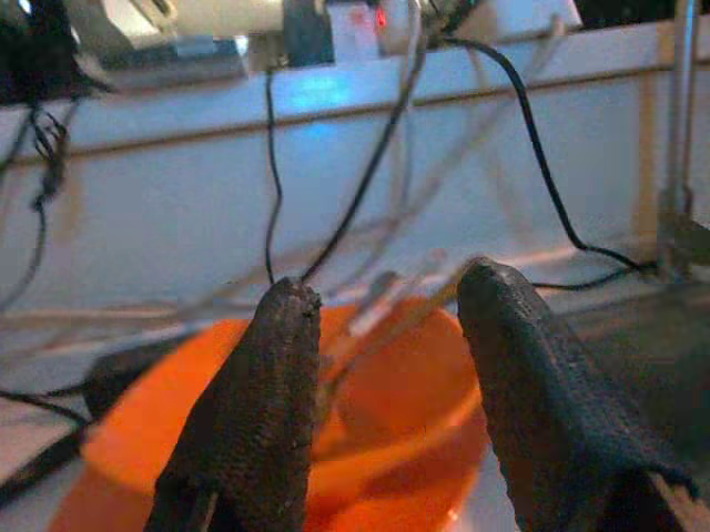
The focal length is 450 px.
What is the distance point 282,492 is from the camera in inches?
2.58

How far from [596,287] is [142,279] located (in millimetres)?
416

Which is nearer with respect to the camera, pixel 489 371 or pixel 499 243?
pixel 489 371

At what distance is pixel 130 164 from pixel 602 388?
37.7cm

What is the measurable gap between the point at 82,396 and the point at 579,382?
1.256 feet

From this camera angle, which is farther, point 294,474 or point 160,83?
point 160,83

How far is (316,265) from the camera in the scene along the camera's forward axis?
15.22 inches

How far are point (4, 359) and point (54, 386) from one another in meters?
0.05

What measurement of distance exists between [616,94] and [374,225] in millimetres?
250

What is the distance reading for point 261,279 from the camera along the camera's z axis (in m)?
0.39

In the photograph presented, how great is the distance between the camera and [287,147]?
1.210 ft

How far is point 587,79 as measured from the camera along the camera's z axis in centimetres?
39.4

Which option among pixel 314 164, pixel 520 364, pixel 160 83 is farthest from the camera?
pixel 314 164

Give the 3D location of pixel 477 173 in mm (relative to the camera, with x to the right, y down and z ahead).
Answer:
(106, -84, 401)

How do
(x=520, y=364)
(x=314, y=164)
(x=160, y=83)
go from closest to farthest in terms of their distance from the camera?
1. (x=520, y=364)
2. (x=160, y=83)
3. (x=314, y=164)

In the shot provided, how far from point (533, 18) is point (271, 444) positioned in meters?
0.40

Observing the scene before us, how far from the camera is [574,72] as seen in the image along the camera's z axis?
1.276ft

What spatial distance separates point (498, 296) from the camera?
83mm

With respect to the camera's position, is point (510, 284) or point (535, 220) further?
point (535, 220)

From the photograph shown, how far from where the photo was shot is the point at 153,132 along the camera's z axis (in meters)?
0.35

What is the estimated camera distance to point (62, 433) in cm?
31.8

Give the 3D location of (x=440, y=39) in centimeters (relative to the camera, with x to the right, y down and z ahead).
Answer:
(6.8, -19.0, 37.0)

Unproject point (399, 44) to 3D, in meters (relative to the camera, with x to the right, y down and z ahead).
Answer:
(0.036, -0.194, 0.388)
